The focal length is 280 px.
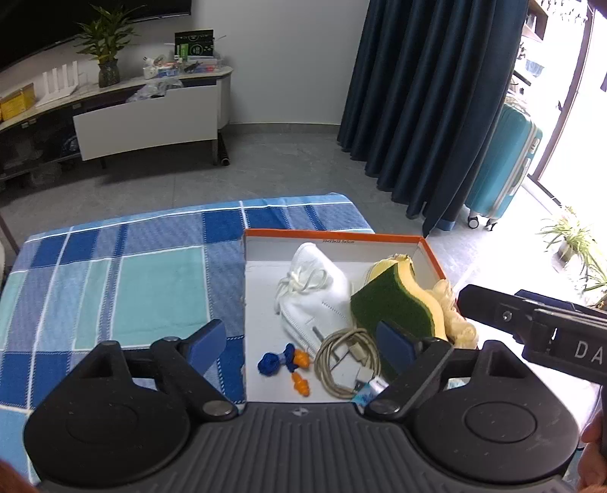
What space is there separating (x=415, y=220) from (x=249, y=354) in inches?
43.86

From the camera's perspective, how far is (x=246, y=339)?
273 millimetres

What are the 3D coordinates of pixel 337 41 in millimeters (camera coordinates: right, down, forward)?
(191, -1221, 1241)

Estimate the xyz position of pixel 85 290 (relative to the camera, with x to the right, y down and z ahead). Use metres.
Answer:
(-0.273, 0.039, 0.275)

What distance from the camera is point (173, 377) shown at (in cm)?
7.1

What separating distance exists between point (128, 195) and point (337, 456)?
1.297 meters

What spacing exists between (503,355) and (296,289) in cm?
21.2

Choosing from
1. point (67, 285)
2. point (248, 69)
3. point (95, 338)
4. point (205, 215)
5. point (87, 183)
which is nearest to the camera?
point (95, 338)

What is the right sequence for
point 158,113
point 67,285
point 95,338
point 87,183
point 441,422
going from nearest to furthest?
point 441,422
point 95,338
point 67,285
point 158,113
point 87,183

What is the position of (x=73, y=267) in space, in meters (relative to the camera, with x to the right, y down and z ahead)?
(-0.316, 0.012, 0.294)

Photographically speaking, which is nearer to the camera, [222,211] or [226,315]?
[226,315]

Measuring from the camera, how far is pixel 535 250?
1263mm

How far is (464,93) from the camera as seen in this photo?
774 millimetres

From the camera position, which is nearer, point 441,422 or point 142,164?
point 441,422

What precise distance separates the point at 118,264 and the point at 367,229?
1.186 ft

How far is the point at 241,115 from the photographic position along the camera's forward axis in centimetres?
148.6

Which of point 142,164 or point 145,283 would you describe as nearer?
point 145,283

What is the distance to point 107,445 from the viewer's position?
0.125 ft

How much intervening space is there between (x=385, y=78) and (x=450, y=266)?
3.089ft

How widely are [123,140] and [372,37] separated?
127.1cm

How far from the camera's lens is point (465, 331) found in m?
0.239

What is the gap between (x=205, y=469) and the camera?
0.039 meters

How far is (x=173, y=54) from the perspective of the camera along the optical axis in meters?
1.016
